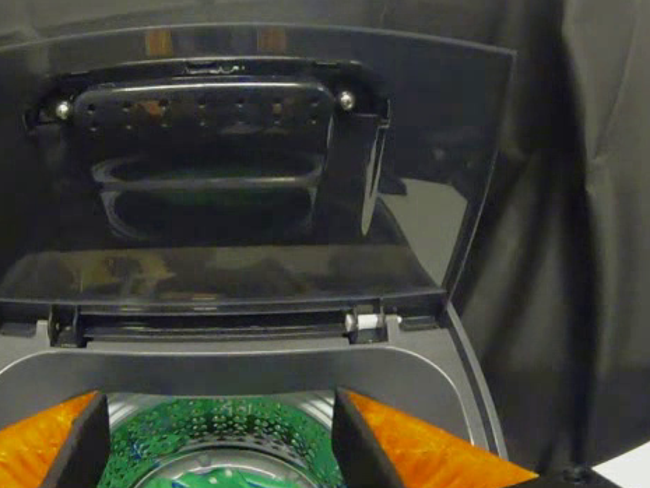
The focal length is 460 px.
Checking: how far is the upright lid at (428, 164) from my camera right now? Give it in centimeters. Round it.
about 27 cm
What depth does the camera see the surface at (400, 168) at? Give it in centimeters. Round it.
about 27 cm
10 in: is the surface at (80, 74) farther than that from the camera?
no
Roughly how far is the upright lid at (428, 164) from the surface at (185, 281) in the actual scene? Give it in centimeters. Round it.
about 18 cm
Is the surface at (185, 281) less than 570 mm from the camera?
yes
